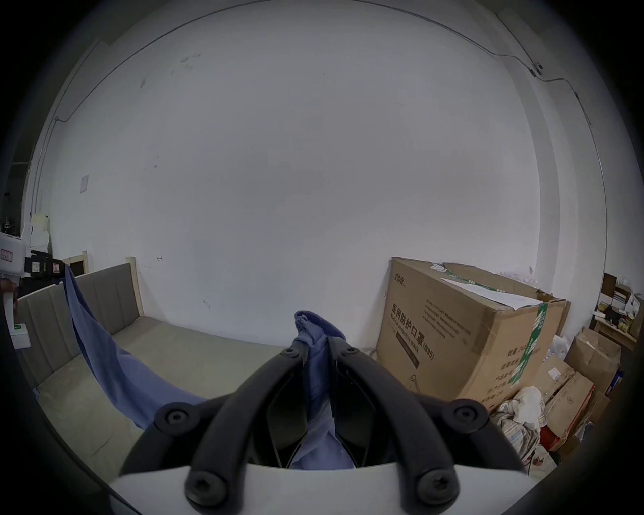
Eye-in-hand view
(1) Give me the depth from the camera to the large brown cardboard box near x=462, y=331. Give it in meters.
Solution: about 0.325 meters
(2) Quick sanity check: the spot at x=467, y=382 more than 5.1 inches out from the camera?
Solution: yes
